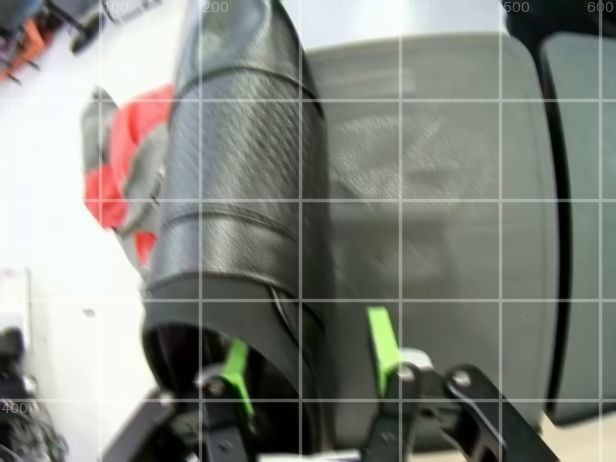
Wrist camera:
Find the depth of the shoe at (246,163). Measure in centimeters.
13.1 centimetres
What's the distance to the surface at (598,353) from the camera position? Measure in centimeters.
16.1 centimetres
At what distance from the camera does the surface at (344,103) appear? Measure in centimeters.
17.7 centimetres
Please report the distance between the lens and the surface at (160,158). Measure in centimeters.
44.4 centimetres
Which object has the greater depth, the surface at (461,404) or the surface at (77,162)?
The surface at (77,162)
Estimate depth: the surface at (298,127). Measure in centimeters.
14.7 centimetres
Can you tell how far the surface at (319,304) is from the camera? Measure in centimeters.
13.1 centimetres
